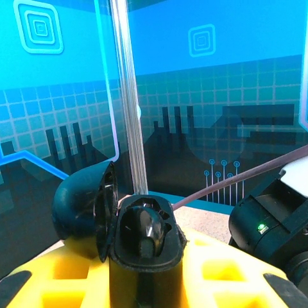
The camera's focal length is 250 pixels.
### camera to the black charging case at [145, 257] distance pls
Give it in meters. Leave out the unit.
0.063

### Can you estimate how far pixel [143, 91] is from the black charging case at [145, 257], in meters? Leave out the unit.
0.796

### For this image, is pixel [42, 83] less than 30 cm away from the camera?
no

